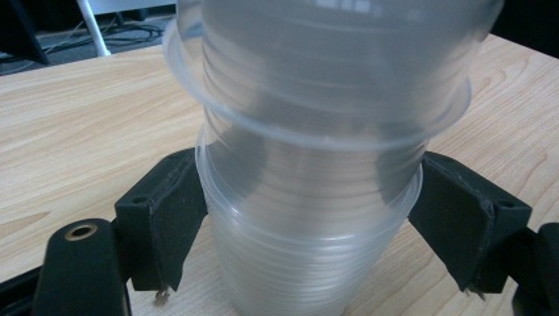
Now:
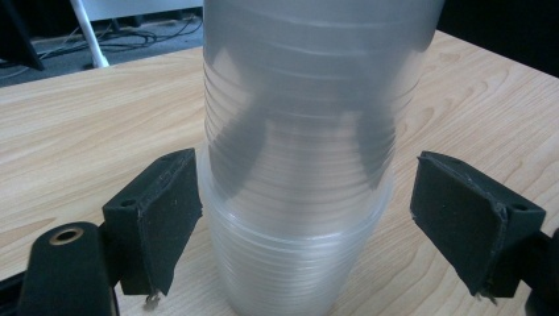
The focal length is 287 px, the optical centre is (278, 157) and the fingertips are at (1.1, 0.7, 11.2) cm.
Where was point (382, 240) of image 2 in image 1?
[398, 239]
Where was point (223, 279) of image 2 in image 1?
[226, 280]
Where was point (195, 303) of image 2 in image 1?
[197, 304]
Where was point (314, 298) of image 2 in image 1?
[326, 303]
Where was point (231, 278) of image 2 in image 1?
[235, 279]
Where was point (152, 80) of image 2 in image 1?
[154, 70]
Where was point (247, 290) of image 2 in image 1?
[252, 292]
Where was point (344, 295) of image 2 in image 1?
[358, 297]
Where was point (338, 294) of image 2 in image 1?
[351, 296]
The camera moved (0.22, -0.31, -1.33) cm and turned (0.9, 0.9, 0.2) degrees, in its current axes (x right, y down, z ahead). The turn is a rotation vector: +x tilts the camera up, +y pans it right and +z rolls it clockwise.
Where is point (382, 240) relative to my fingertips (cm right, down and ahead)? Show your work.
Match in image 1: (398, 239)
Lens distortion: small
Without the rotation = (398, 239) rotated by (-0.9, -0.9, -0.2) degrees = (394, 243)
Shift in x = 394 − 382 = 12 px
Pixels from centre = 394 − 278 = 116 px
Depth = (focal length × move right − pixels from centre × move ahead) / shift = (287 × 0.22 − 116 × (-1.33)) / 12 = (63.14 − (-154.28)) / 12 = 217.42 / 12 = 18.1 cm
Right of the camera ≈ 6.7 cm
Down from the camera ≈ 5.3 cm
Offset = (right, down, depth) − fingertips = (6.7, 5.3, 18.1) − (1.1, 0.7, 11.2) = (5.6, 4.6, 6.9) cm
If I closed now, would that point be between the fingertips? no
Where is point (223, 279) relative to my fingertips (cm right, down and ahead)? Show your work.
Match in image 1: (226, 280)
Lens distortion: small
Without the rotation = (226, 280) rotated by (-0.9, -0.9, -0.2) degrees = (221, 286)
Shift in y = 286 − 279 = 7 px, too small to triangulate
Depth ≈ 14.1 cm
Right of the camera = (x − centre x) × depth / focal length = (223 − 278) × 14.1 / 287 = -2.7 cm
Down from the camera = (y − centre y) × depth / focal length = (279 − 157) × 14.1 / 287 = 6.0 cm
Offset = (right, down, depth) − fingertips = (-2.7, 6.0, 14.1) − (1.1, 0.7, 11.2) = (-3.8, 5.3, 2.9) cm
If I closed now, would that point be between the fingertips? no
